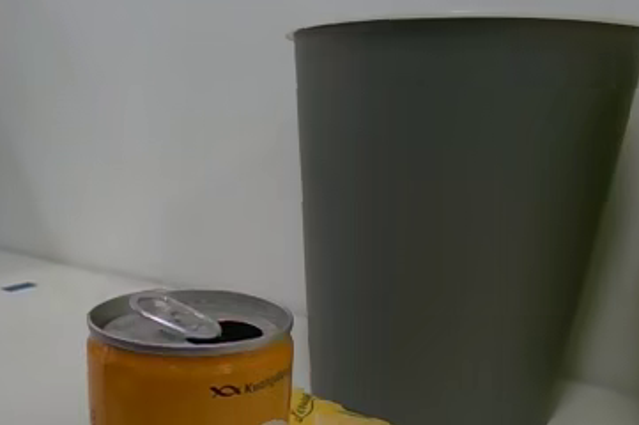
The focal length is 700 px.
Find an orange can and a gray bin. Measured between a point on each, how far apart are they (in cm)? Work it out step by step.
Orange can: pixel (186, 418), depth ≈ 15.5 cm
Gray bin: pixel (452, 211), depth ≈ 35.0 cm
Offset in the image plane ≈ 14.0 cm
Depth offset = 35.0 - 15.5 = 19.5 cm
Total distance = √(offset in the image plane² + depth offset²) = √(14.0² + 19.5²) = 24.0 cm
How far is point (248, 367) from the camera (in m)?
0.156
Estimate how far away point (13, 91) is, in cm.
78.5
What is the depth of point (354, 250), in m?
0.385
